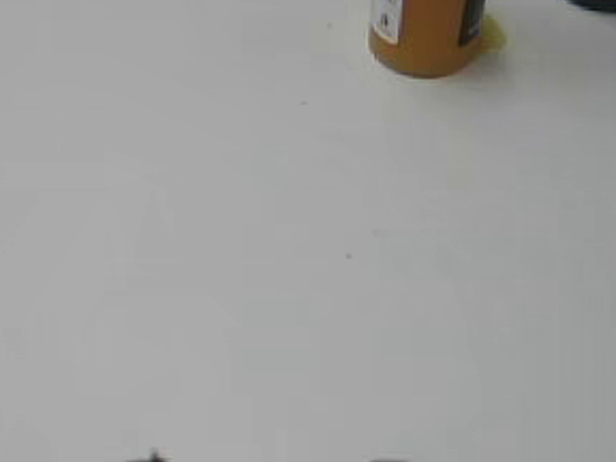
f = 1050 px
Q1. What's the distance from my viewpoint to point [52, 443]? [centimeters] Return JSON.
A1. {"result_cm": 32.9}

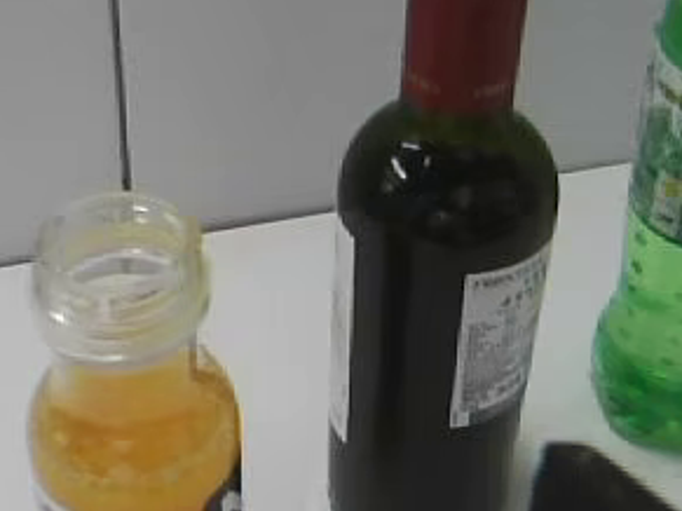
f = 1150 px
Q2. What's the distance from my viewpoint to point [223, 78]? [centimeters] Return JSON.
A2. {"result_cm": 47.8}

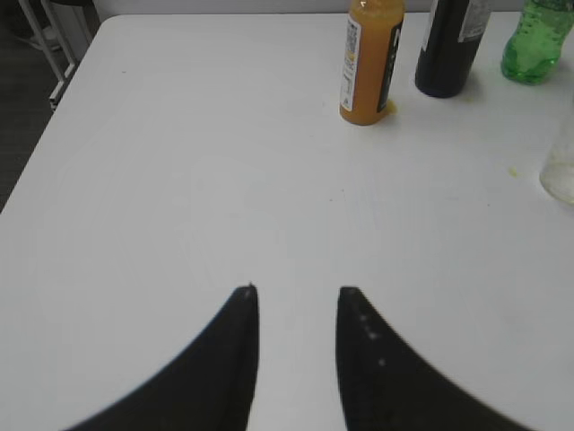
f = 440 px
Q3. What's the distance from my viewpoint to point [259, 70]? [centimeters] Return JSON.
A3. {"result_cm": 51.0}

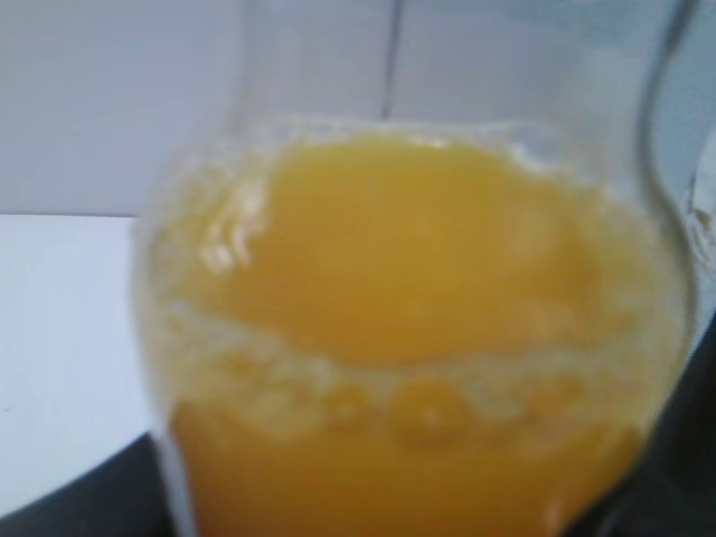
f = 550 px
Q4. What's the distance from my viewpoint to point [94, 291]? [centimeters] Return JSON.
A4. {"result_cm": 24.2}

